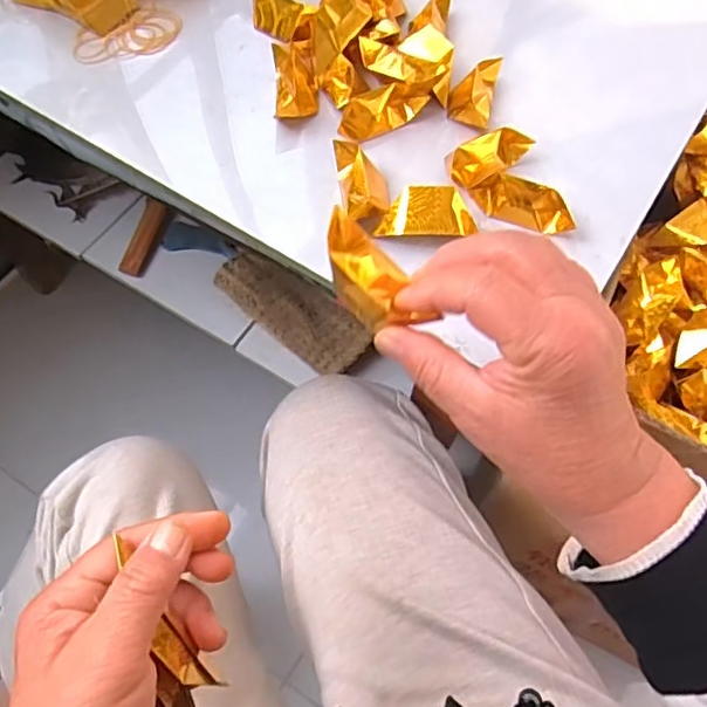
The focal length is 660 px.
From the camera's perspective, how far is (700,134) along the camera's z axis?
0.522 meters

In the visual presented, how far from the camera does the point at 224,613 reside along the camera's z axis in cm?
47.2

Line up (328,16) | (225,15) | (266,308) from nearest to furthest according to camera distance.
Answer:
1. (328,16)
2. (225,15)
3. (266,308)

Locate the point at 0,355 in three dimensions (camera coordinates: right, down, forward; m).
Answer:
(-0.525, 0.003, 0.984)

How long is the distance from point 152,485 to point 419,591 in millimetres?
198

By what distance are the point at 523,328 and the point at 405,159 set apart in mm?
266

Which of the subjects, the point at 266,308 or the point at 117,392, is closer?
the point at 266,308

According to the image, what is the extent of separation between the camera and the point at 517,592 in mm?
452

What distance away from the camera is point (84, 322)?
1.009 m

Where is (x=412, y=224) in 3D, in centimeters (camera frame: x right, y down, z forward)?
(3.8, -8.4, 42.9)

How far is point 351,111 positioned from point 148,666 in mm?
374

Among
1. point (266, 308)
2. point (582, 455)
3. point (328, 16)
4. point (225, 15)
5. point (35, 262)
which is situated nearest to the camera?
point (582, 455)

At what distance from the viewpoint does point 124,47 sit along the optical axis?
521 millimetres

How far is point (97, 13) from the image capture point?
1.703 ft

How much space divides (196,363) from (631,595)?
2.716 feet

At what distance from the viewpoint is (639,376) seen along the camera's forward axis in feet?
1.434

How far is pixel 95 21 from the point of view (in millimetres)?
521

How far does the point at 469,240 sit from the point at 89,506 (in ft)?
1.068

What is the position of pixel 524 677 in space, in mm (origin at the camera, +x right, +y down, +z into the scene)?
(105, 198, 405)

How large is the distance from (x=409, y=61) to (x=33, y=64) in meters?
0.289

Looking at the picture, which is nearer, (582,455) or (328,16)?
(582,455)

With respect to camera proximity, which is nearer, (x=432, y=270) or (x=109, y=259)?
(x=432, y=270)

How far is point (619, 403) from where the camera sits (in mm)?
277
